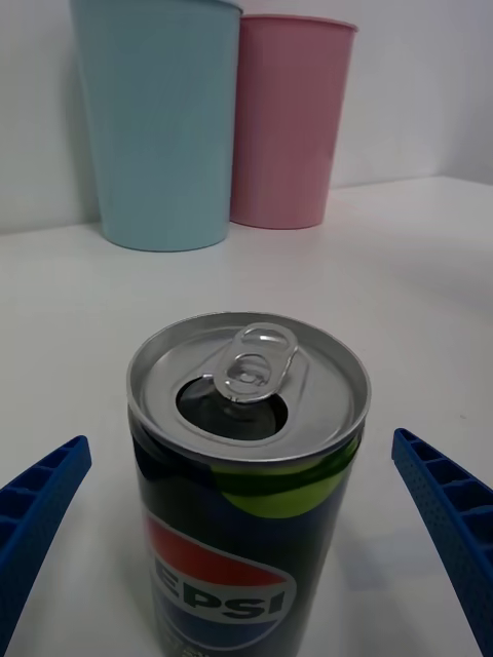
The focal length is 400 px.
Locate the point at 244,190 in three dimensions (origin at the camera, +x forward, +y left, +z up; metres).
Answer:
(0.507, 0.000, 0.176)

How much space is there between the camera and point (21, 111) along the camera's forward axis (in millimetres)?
421

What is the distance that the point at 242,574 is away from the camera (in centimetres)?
8.5

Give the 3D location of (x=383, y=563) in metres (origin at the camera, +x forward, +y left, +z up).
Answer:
(0.156, -0.054, -0.091)

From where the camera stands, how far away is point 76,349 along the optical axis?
0.898 ft

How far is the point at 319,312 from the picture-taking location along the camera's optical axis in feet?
1.09

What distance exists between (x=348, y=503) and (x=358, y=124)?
27.85 inches

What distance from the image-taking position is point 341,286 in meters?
0.38

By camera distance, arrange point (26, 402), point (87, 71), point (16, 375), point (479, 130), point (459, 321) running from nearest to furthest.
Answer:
point (26, 402), point (16, 375), point (459, 321), point (87, 71), point (479, 130)

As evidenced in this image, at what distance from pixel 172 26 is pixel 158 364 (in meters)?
0.35

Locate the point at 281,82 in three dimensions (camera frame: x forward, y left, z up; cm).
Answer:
(43.6, -4.0, 27.1)

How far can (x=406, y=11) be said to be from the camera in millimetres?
658

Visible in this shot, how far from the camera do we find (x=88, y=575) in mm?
148

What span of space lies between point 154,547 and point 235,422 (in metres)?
0.04

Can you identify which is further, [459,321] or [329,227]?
[329,227]

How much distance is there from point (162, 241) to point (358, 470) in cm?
31.9

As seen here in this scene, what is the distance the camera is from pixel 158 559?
0.10 meters

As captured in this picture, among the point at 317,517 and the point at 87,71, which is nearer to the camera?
the point at 317,517

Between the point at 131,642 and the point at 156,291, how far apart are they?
0.27 meters

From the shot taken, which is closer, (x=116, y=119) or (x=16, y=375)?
(x=16, y=375)

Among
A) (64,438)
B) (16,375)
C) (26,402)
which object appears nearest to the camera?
(64,438)

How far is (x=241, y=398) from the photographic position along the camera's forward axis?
0.278 ft

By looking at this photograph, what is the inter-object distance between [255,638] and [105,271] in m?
0.34
